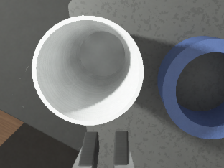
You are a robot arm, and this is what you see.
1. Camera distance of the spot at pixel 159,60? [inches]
about 12.1 in
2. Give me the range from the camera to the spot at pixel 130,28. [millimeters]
about 302 mm
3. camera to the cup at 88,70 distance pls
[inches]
about 12.3 in
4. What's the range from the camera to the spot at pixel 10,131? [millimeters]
about 1212 mm
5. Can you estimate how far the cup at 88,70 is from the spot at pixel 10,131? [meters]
about 1.009 m
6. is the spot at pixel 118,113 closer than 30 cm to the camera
yes
